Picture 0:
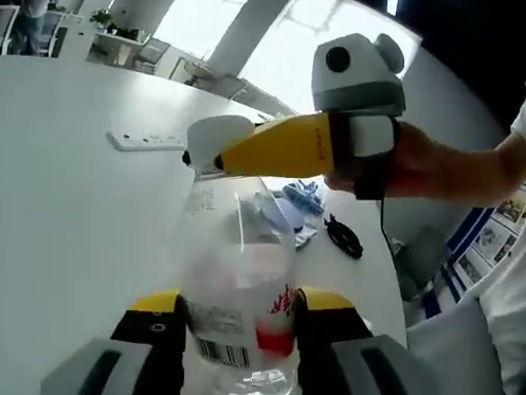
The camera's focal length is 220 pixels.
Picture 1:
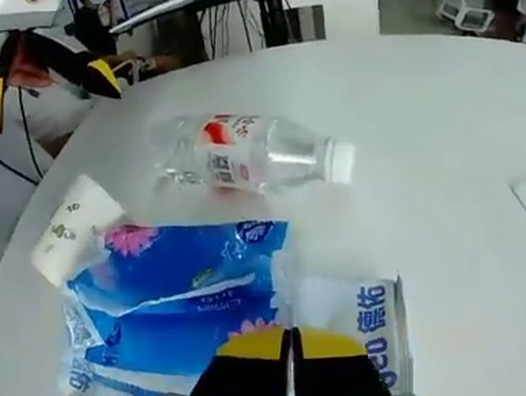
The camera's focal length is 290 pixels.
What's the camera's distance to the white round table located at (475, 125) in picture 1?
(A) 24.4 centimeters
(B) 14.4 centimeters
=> A
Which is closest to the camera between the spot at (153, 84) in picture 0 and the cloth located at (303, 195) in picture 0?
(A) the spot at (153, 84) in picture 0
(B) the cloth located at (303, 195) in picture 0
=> B
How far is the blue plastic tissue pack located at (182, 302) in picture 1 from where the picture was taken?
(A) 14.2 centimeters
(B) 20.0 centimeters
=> A
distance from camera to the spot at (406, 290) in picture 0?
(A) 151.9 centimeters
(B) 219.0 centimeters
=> A
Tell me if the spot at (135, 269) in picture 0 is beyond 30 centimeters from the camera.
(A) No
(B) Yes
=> A
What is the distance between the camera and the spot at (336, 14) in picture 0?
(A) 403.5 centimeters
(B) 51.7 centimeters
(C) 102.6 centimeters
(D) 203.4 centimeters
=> D
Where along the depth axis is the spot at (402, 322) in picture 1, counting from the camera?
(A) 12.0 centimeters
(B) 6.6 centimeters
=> A
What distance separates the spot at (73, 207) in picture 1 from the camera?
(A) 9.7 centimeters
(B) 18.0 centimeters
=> B
